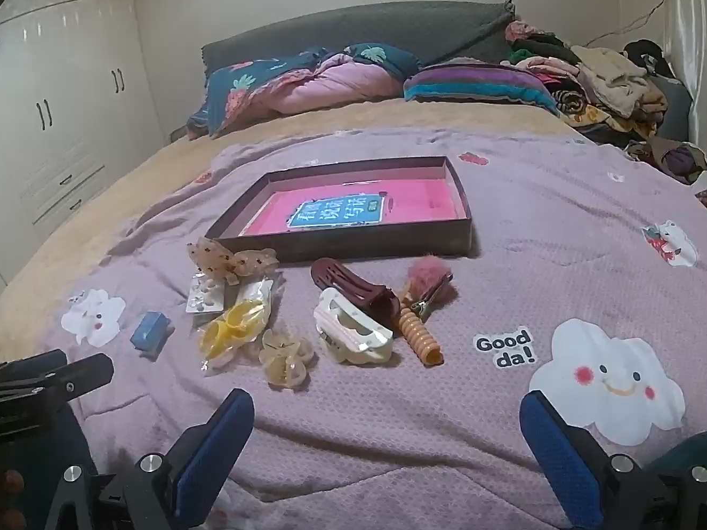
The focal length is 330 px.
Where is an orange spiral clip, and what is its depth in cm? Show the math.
Position in the image: (420, 337)
Endpoints: (400, 312), (439, 365)
Size in the image = sqrt((439 - 400)^2 + (365 - 312)^2) = 66 px
True size ≈ 5.4 cm
Depth = focal length * true size / size in the image = 330 * 5.4 / 66 = 27.0 cm
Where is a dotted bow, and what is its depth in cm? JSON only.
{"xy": [230, 261], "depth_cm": 29.2}
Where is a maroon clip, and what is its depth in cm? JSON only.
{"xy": [352, 283], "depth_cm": 30.2}
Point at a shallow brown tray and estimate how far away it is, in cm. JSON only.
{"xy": [348, 249], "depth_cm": 33.3}
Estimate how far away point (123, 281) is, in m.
0.37
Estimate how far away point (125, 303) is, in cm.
33.8
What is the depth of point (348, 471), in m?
0.20
